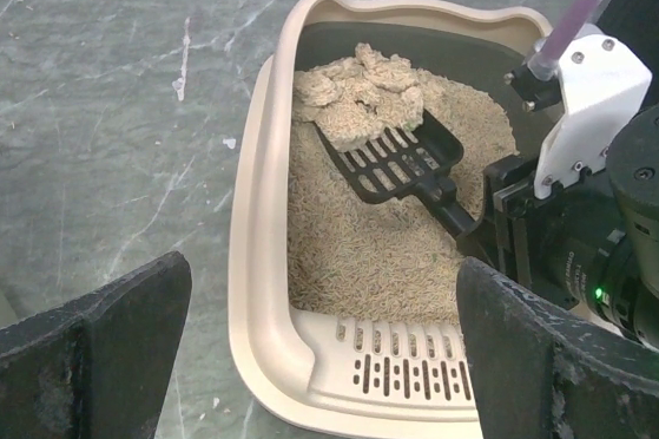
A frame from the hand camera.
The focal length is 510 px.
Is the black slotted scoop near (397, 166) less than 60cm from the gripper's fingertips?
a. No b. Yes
b
